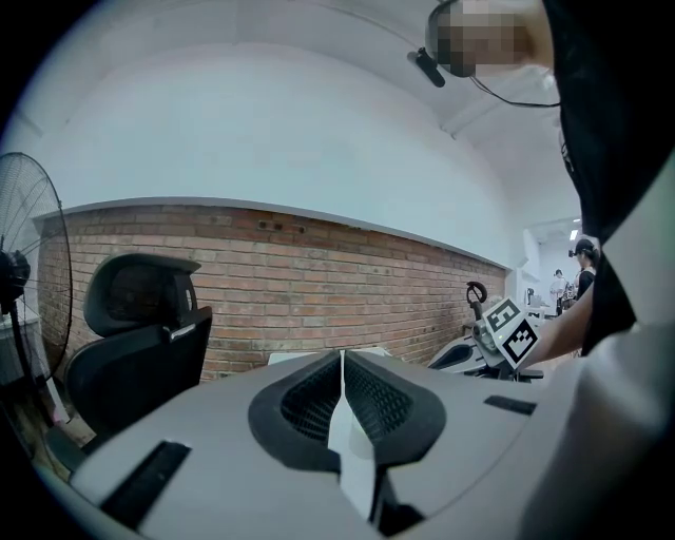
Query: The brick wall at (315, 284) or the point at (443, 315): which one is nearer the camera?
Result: The brick wall at (315, 284)
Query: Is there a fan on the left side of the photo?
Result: Yes, there is a fan at the left edge.
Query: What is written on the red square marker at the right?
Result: The markers are black and white, not red.
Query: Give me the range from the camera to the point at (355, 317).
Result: ~87.8 cm
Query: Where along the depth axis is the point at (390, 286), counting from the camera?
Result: ~97.4 cm
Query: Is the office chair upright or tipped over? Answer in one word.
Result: Upright
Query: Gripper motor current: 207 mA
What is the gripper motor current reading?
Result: The gripper motor current is 207 mA.
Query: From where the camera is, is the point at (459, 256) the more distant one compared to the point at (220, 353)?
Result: Yep
